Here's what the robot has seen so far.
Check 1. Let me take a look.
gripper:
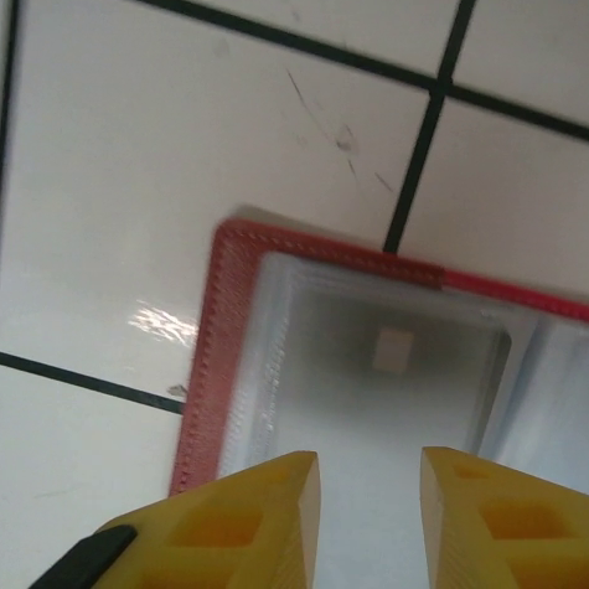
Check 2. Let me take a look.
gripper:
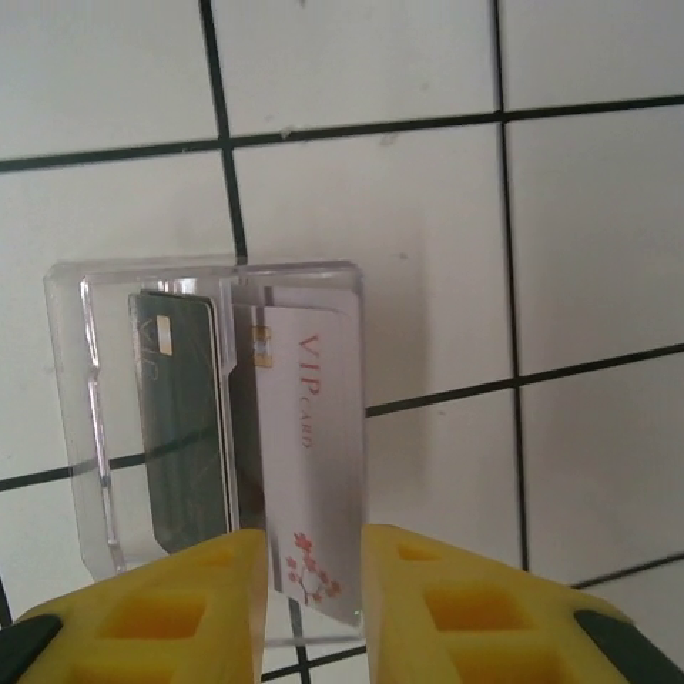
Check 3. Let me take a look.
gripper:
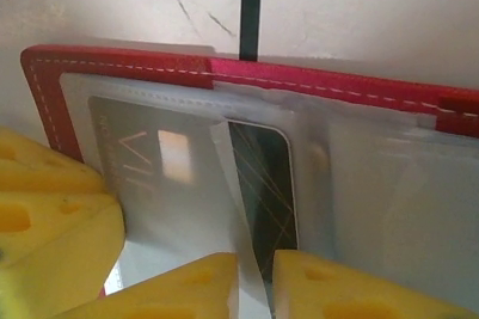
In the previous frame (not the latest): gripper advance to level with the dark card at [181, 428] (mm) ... 64
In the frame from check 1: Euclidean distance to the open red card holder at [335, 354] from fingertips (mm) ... 38
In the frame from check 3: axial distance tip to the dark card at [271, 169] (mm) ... 8
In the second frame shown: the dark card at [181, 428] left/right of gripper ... left
